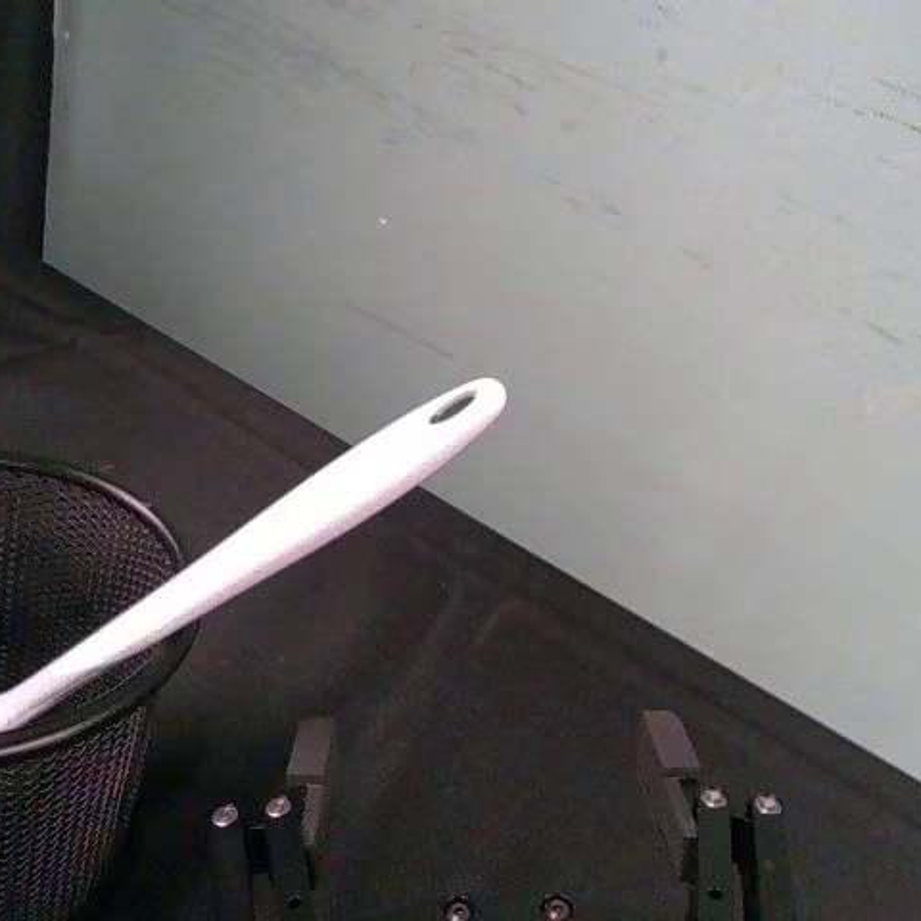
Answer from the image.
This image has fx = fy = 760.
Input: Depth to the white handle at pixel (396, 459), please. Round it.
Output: 15 cm
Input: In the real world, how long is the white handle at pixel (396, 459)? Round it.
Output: 13 cm
